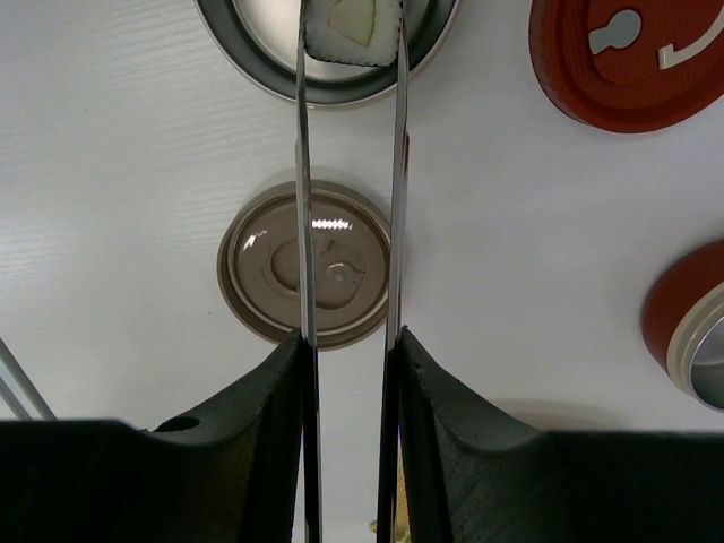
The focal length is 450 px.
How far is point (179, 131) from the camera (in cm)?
24.7
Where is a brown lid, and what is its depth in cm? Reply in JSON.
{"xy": [257, 253], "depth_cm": 27.8}
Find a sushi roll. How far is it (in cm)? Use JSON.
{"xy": [355, 33], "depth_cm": 17.9}
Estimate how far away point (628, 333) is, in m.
0.33
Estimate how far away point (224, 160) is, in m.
0.26
